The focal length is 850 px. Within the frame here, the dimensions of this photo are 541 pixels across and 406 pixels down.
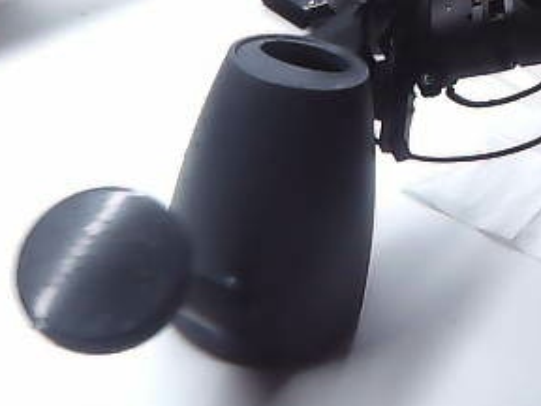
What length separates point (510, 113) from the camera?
2.619 feet

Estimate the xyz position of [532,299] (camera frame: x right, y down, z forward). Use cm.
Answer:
(17.8, 6.6, 59.4)

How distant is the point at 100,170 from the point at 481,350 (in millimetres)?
303

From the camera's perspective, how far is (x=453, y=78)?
1.778 ft

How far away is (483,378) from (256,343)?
0.14 metres

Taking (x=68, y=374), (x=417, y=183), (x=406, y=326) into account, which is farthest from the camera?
(x=417, y=183)

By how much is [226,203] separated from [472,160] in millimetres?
329

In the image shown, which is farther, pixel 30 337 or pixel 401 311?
pixel 401 311

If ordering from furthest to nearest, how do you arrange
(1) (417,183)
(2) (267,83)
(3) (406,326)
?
(1) (417,183), (3) (406,326), (2) (267,83)

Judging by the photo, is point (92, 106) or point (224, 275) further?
point (92, 106)

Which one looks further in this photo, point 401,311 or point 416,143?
point 416,143

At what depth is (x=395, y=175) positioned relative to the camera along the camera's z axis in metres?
0.69

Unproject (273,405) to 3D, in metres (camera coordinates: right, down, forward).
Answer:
(0.001, 0.115, 0.491)

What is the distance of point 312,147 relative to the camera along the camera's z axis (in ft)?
1.44

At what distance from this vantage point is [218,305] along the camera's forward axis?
1.600 feet

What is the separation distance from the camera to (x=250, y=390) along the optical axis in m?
0.50

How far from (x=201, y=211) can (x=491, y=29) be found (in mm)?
206

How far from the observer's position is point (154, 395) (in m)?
0.48

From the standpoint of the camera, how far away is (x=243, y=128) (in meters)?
0.44

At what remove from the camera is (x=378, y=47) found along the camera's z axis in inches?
21.19

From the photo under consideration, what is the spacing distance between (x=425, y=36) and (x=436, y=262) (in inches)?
6.60

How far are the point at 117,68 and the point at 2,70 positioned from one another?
0.331ft

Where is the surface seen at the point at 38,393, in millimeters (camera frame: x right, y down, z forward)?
(-129, 106, 474)
